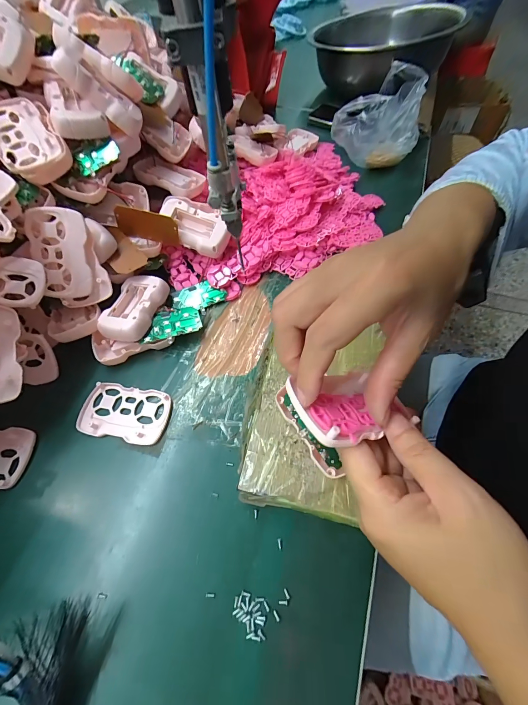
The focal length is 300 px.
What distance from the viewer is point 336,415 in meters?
0.177

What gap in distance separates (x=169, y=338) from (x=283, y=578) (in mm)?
245

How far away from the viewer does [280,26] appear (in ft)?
2.669

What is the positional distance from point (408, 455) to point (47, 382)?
1.147 feet

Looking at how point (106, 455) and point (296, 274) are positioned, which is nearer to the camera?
point (106, 455)

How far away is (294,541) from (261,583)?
0.037 metres

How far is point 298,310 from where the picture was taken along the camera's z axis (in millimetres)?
163

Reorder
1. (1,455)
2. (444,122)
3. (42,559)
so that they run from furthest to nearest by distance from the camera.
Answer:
(444,122) → (1,455) → (42,559)

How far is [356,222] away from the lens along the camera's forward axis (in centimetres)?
42.9

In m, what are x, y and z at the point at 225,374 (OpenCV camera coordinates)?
(-0.043, 0.024, 0.325)

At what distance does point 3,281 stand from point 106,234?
10.9 cm

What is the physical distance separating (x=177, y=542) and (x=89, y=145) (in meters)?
0.405

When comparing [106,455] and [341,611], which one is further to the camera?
[106,455]

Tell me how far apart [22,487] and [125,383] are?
0.124 m

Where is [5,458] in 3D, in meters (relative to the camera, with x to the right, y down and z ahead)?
(-0.244, 0.100, 0.281)

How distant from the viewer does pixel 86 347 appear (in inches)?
12.81

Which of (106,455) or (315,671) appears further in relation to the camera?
(106,455)

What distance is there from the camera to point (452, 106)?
4.328 ft

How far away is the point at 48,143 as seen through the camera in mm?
295

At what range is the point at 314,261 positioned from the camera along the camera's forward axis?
1.286 ft

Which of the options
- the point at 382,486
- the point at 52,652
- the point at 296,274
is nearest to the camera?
the point at 382,486

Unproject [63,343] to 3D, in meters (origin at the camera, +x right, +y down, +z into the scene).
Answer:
(-0.220, -0.010, 0.326)

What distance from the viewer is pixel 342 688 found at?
19.8 cm
